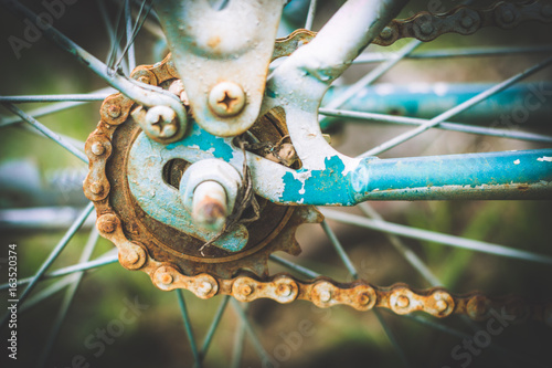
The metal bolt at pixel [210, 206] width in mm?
9 mm

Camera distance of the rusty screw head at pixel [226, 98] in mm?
138 mm

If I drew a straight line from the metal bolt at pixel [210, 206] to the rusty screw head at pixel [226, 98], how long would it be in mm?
30 mm

